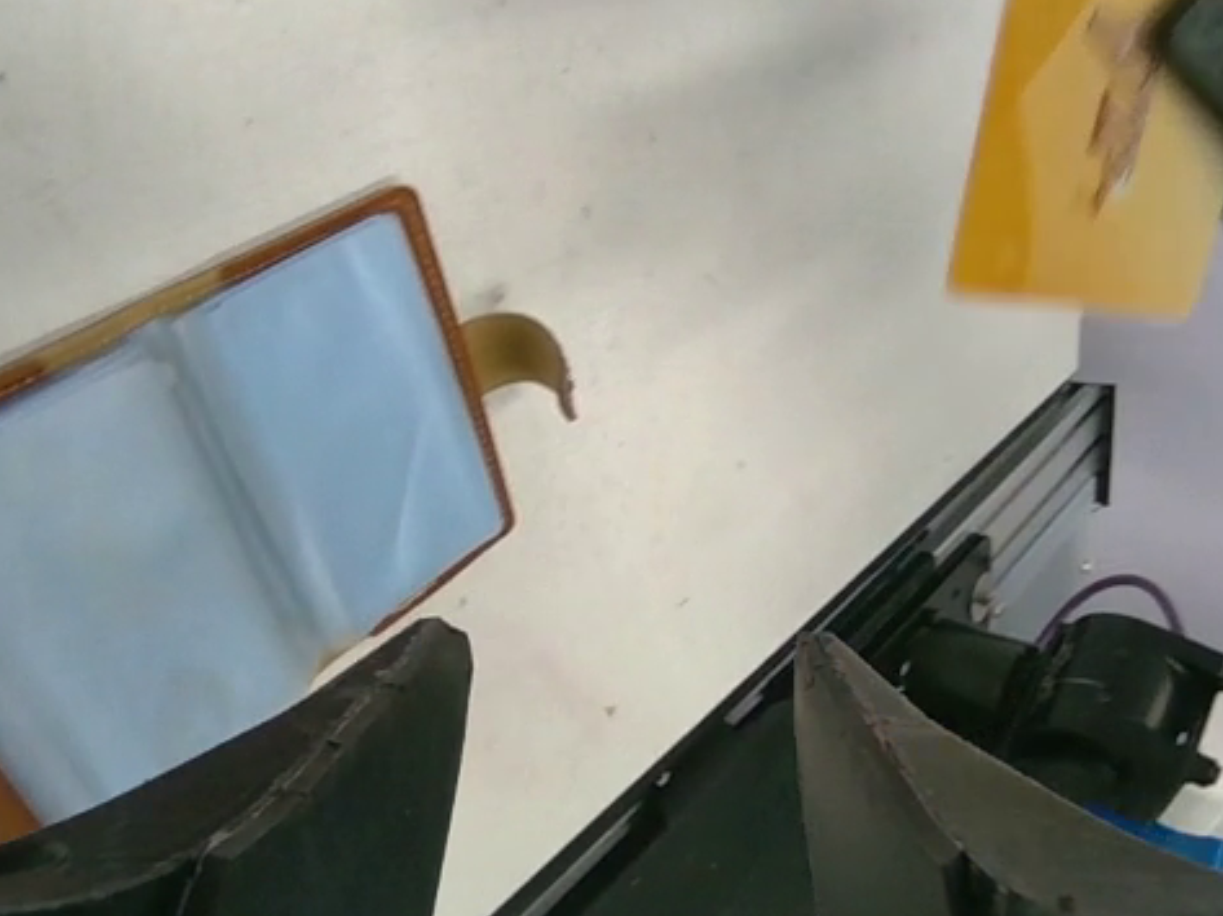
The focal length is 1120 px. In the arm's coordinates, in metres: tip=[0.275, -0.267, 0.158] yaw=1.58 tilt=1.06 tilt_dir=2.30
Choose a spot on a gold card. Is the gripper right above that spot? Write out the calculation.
Gold card: at (1100, 174)
Where the gripper would land: (100, 492)
Gap right in the picture ~ 0.104 m
Gap up in the picture ~ 0.064 m
Picture right, in the arm's axes = (cos(yaw), sin(yaw)) = (cos(1.58), sin(1.58)) = (-0.009, 1.000)
Picture up, in the arm's axes = (-sin(yaw), cos(yaw)) = (-1.000, -0.009)
Move = gap right * picture right + gap up * picture up = 0.104 * (-0.009, 1.000) + 0.064 * (-1.000, -0.009) = (-0.065, 0.103) m
New position = tip + move = (0.275, -0.267) + (-0.065, 0.103) = (0.210, -0.164) m
Distance to move = sqrt((-0.065)**2 + 0.103**2) = 0.122 m
Lined up (within 0.02 m)? 0.122 >= 0.02, so no
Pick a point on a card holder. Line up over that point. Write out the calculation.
Card holder: at (78, 560)
Where the gripper would land: (100, 492)
Gap right in the picture ~ -0.006 m
Gap up in the picture ~ -0.013 m
Picture right, in the arm's axes = (cos(yaw), sin(yaw)) = (cos(1.58), sin(1.58)) = (-0.009, 1.000)
Picture up, in the arm's axes = (-sin(yaw), cos(yaw)) = (-1.000, -0.009)
Move = gap right * picture right + gap up * picture up = -0.006 * (-0.009, 1.000) + (-0.013) * (-1.000, -0.009) = (0.013, -0.006) m
New position = tip + move = (0.275, -0.267) + (0.013, -0.006) = (0.288, -0.273) m
Distance to move = sqrt(0.013**2 + (-0.006)**2) = 0.014 m
Lined up already (within 0.02 m)? 0.014 < 0.02, so yes
